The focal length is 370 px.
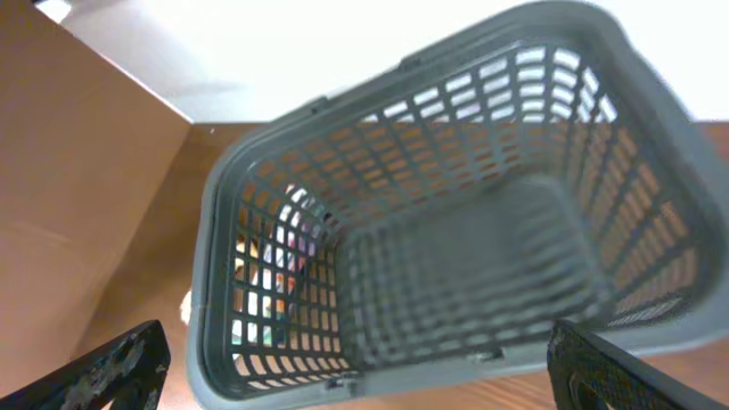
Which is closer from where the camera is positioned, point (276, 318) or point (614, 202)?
point (614, 202)

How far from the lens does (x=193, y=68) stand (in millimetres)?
794

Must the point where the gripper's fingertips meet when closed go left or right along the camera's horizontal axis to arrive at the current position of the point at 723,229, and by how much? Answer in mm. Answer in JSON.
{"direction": "right", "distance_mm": 206}

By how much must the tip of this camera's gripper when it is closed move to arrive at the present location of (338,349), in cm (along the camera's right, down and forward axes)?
(-3.2, 17.4, 43.5)

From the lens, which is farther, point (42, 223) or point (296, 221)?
point (42, 223)

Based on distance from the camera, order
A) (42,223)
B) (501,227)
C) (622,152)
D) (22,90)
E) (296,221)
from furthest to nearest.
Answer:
(42,223)
(22,90)
(296,221)
(501,227)
(622,152)

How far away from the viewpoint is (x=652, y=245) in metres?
0.30

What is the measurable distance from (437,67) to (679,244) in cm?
25.0

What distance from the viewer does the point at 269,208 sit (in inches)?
19.79

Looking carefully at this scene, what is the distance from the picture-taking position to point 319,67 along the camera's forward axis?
64.9 centimetres

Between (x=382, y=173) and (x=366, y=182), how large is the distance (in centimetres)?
2.8

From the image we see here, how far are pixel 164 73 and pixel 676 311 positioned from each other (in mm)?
976

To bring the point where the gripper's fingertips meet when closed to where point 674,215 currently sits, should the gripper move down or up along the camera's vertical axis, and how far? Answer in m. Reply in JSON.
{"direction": "up", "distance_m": 0.027}

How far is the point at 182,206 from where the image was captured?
0.92 meters

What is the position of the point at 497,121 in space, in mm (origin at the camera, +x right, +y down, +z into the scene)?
(163, -99, 443)

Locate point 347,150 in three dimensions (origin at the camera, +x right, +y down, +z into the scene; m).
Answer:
(-0.017, -0.067, 0.465)

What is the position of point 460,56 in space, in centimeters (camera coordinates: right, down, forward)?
(9.9, -14.7, 36.6)

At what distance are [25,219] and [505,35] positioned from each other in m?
0.97

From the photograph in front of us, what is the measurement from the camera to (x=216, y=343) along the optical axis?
357 millimetres

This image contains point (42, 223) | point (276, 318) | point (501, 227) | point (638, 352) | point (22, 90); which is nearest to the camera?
point (638, 352)

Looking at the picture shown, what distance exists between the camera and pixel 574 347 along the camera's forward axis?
7.6 centimetres

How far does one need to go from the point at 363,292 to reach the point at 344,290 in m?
0.03

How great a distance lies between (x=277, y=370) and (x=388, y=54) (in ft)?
1.52

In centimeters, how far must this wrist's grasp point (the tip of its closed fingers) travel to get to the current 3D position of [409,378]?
18.4

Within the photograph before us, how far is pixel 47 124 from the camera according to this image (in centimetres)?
79.0

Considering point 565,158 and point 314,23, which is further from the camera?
point 314,23

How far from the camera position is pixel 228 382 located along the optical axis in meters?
0.33
